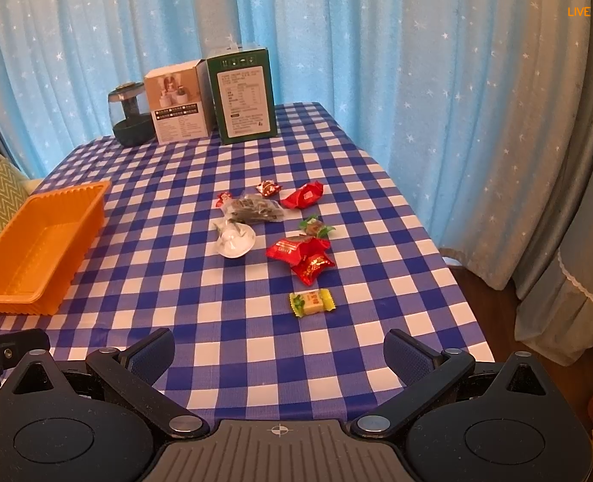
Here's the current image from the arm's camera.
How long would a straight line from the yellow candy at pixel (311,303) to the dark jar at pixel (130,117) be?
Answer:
73.2cm
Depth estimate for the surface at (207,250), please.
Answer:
42.8cm
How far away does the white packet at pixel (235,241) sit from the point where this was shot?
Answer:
39.4cm
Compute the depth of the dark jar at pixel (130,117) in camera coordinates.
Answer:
73.7cm
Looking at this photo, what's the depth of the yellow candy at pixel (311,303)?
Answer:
33.6cm
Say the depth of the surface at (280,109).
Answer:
85.6cm
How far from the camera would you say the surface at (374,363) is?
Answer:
28.8cm
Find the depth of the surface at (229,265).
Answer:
40.5cm
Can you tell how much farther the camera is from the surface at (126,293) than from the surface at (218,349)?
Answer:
6.4cm
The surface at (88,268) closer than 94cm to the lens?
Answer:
Yes
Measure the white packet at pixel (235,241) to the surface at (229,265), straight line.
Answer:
3.4cm
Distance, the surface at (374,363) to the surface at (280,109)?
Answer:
75.8cm
